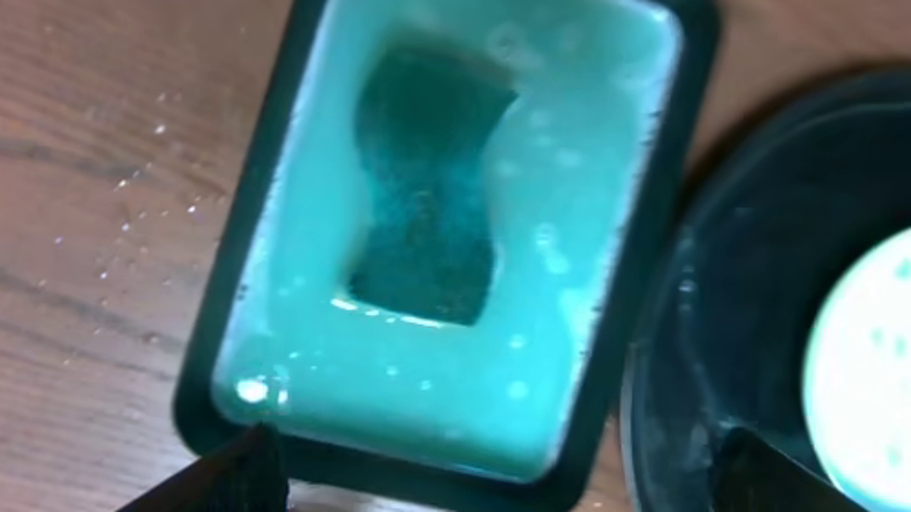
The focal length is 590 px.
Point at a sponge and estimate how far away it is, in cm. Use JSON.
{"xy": [436, 99], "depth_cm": 27.7}
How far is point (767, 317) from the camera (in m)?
0.333
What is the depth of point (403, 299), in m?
0.284
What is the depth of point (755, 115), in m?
0.327
